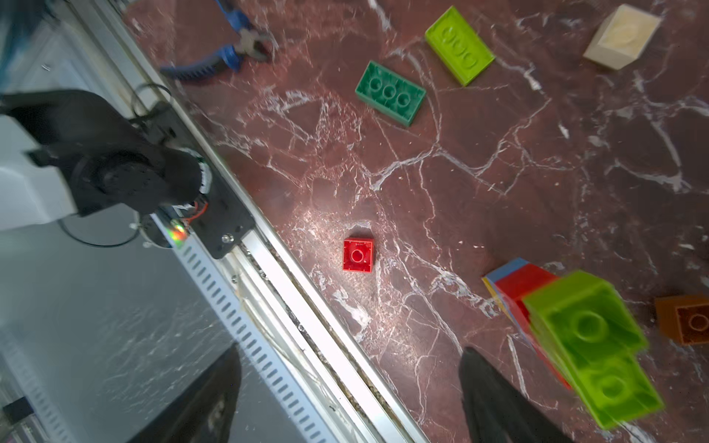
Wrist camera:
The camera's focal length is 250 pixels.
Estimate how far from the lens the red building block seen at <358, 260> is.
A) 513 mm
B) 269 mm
B
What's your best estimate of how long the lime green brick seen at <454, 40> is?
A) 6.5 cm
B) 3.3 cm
A
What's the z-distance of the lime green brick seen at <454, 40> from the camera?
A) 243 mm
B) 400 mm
A
